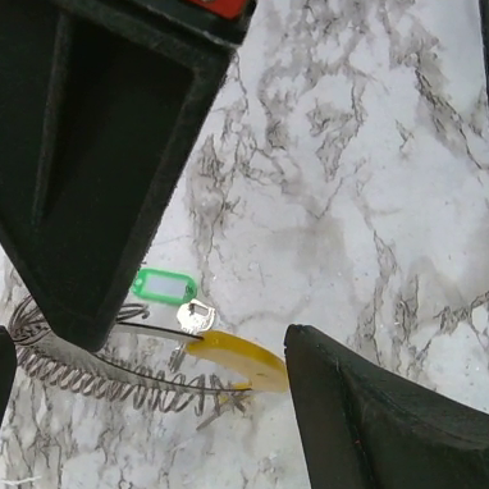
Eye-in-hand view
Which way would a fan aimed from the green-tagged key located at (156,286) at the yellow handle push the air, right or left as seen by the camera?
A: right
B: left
A: right

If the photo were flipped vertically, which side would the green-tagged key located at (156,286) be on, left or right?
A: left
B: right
A: left

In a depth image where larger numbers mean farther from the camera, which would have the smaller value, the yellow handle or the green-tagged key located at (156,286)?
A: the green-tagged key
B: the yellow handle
B: the yellow handle

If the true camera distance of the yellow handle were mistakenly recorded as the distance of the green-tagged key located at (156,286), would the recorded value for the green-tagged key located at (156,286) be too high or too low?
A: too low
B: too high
A: too low

